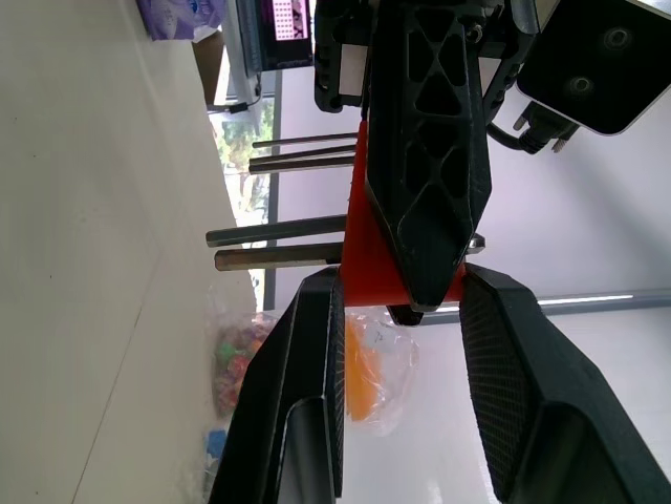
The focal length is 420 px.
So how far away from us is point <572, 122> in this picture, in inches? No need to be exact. 6
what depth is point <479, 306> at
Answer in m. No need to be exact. 0.08
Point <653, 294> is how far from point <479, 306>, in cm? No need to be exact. 111
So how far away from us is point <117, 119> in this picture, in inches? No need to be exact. 13
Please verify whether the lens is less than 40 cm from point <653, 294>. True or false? false
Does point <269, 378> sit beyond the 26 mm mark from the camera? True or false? true
